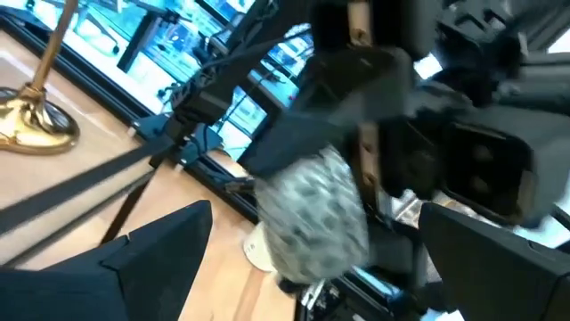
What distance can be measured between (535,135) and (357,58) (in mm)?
90

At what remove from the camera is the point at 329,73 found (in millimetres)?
149

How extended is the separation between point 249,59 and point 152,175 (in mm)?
281

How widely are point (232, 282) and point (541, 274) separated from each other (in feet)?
1.370

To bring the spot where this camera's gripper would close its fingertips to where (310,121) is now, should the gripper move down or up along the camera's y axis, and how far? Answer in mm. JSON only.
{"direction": "up", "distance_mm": 38}

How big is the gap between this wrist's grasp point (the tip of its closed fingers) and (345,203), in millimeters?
15

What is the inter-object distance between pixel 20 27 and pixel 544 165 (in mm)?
768

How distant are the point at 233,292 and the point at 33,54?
550 millimetres

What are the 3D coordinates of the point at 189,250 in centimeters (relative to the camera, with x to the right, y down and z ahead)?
(-3.0, 2.7, 8.9)

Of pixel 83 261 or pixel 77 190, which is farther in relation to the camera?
pixel 77 190

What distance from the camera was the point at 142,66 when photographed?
2456mm

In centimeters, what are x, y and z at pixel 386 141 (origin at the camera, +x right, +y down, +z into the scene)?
(5.6, -1.3, 16.6)

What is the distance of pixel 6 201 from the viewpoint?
0.157 m

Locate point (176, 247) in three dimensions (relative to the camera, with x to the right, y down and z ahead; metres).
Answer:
(-0.031, 0.024, 0.081)

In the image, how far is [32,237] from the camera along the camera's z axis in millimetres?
152

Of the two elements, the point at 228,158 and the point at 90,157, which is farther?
the point at 228,158

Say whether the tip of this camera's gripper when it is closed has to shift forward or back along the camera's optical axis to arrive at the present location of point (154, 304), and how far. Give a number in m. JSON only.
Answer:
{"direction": "back", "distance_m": 0.038}

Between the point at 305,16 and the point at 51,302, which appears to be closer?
the point at 51,302

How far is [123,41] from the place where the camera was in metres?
2.855

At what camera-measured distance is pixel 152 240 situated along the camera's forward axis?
0.072 metres

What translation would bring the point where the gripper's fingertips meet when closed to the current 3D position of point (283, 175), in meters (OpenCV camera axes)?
(-0.012, -0.014, 0.007)

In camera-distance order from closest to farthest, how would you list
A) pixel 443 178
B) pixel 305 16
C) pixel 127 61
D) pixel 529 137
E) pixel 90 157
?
1. pixel 529 137
2. pixel 443 178
3. pixel 90 157
4. pixel 305 16
5. pixel 127 61

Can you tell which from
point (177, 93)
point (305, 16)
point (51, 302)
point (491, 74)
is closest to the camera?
point (51, 302)

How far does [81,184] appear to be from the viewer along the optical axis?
6.07 inches

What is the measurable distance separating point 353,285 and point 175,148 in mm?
457

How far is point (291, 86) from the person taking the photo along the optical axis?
1.169 metres

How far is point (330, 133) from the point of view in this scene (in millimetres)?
124
